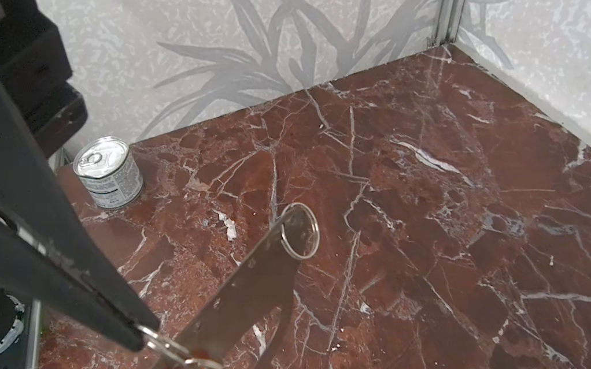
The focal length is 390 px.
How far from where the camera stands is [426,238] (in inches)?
18.40

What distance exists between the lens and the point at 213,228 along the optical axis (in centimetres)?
49.4

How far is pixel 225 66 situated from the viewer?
667 mm

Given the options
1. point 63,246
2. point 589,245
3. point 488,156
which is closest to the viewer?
point 63,246

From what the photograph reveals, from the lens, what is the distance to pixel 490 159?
539mm

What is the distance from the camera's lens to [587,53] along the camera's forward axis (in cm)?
55.5

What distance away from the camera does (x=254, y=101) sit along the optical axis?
28.75 inches

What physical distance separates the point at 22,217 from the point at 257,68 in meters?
0.633

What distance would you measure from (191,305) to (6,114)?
37.0 centimetres

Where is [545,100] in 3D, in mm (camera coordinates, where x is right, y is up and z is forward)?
(367, 117, 622)

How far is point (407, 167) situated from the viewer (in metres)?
0.541

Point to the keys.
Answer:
(233, 290)

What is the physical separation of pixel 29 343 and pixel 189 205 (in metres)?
0.233

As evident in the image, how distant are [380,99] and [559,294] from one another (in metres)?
0.344

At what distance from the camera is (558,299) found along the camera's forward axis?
1.356ft

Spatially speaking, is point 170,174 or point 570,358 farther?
point 170,174

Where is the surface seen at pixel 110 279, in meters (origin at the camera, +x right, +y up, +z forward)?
(-0.050, -0.024, 0.101)

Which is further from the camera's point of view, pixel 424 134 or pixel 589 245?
pixel 424 134
